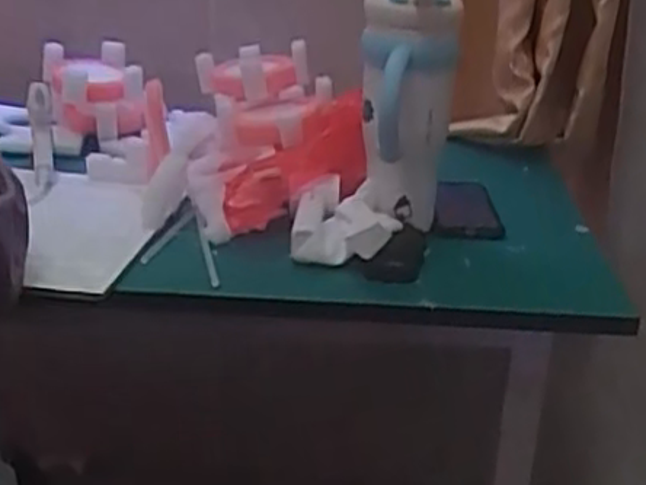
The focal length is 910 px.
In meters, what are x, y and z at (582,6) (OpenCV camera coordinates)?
(0.341, -0.310, 1.181)

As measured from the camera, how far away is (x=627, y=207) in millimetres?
1483

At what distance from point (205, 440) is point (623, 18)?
107.4 centimetres

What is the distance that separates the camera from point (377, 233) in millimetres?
874

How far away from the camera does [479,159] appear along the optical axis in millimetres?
1276

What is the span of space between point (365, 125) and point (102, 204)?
1.120 ft

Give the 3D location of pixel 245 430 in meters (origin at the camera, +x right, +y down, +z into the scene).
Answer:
(-0.146, 0.356, 1.741)

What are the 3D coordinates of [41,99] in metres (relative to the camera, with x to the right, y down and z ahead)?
(-0.326, -0.166, 1.095)

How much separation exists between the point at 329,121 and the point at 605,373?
0.900 m

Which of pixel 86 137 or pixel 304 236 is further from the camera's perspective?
pixel 86 137

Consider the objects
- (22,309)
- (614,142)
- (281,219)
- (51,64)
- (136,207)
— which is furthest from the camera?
(614,142)

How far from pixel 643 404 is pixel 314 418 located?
0.614 meters

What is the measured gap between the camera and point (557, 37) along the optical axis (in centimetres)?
120.1

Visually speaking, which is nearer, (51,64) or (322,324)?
(322,324)

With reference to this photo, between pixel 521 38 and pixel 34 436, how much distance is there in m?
1.080

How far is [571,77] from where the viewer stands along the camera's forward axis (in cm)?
124.7

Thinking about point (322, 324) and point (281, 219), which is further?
point (281, 219)

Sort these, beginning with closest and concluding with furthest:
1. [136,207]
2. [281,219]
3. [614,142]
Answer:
[281,219]
[136,207]
[614,142]

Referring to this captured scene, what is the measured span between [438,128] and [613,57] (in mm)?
498

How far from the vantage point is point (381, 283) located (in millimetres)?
890

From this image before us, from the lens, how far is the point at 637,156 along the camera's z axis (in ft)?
4.712

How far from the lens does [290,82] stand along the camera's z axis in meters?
1.158

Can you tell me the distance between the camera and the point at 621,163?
1.426 m
